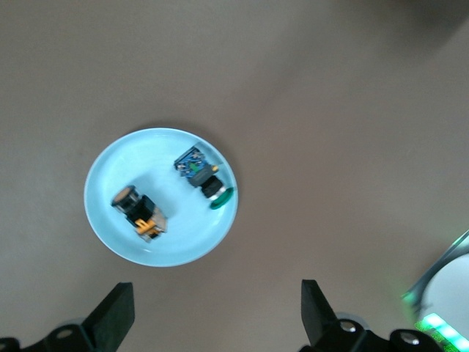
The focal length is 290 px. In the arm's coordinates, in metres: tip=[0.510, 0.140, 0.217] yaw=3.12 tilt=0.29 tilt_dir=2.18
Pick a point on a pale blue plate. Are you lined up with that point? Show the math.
Pale blue plate: pixel (160, 196)
Spot straight below the gripper: (200, 182)
Offset right in the picture ~ -0.052 m
Offset up in the picture ~ -0.024 m
Picture right, in the arm's axes = (cos(yaw), sin(yaw)) = (cos(3.12), sin(3.12)) = (-1.000, 0.022)
Picture up, in the arm's axes = (-sin(yaw), cos(yaw)) = (-0.022, -1.000)
Move = offset right * picture right + offset up * picture up = -0.052 * (-1.000, 0.022) + (-0.024) * (-0.022, -1.000) = (0.053, 0.023) m
Goal = tip + move = (0.510, 0.140) + (0.053, 0.023) = (0.563, 0.163) m
Distance to move = sqrt(0.053**2 + 0.023**2) = 0.058 m
Lined up (within 0.02 m)? 0.058 >= 0.02, so no
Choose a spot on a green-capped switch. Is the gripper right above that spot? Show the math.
Green-capped switch: pixel (202, 177)
Spot straight below the gripper: (200, 182)
Offset right in the picture ~ 0.003 m
Offset up in the picture ~ 0.006 m
Picture right, in the arm's axes = (cos(yaw), sin(yaw)) = (cos(3.12), sin(3.12)) = (-1.000, 0.022)
Picture up, in the arm's axes = (-sin(yaw), cos(yaw)) = (-0.022, -1.000)
Move = offset right * picture right + offset up * picture up = 0.003 * (-1.000, 0.022) + 0.006 * (-0.022, -1.000) = (-0.003, -0.006) m
Goal = tip + move = (0.510, 0.140) + (-0.003, -0.006) = (0.507, 0.134) m
Distance to move = sqrt((-0.003)**2 + (-0.006)**2) = 0.007 m
Lined up (within 0.02 m)? 0.007 < 0.02, so yes
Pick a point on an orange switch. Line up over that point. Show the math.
Orange switch: pixel (138, 213)
Spot straight below the gripper: (200, 182)
Offset right in the picture ~ -0.074 m
Offset up in the picture ~ -0.030 m
Picture right, in the arm's axes = (cos(yaw), sin(yaw)) = (cos(3.12), sin(3.12)) = (-1.000, 0.022)
Picture up, in the arm's axes = (-sin(yaw), cos(yaw)) = (-0.022, -1.000)
Move = offset right * picture right + offset up * picture up = -0.074 * (-1.000, 0.022) + (-0.030) * (-0.022, -1.000) = (0.075, 0.028) m
Goal = tip + move = (0.510, 0.140) + (0.075, 0.028) = (0.585, 0.168) m
Distance to move = sqrt(0.075**2 + 0.028**2) = 0.080 m
Lined up to begin with (within 0.02 m)? 0.080 >= 0.02, so no
